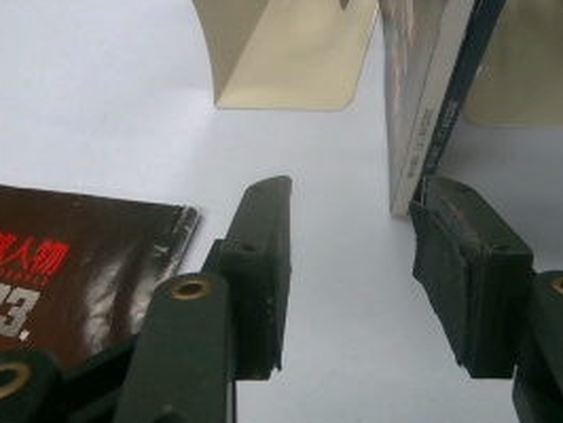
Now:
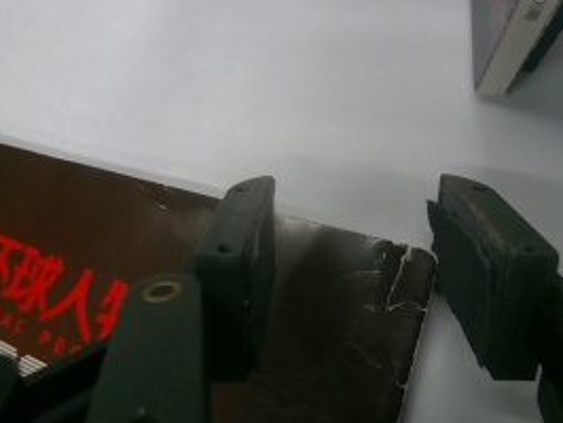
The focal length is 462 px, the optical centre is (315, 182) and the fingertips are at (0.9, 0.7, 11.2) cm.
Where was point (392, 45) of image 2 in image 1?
[342, 184]
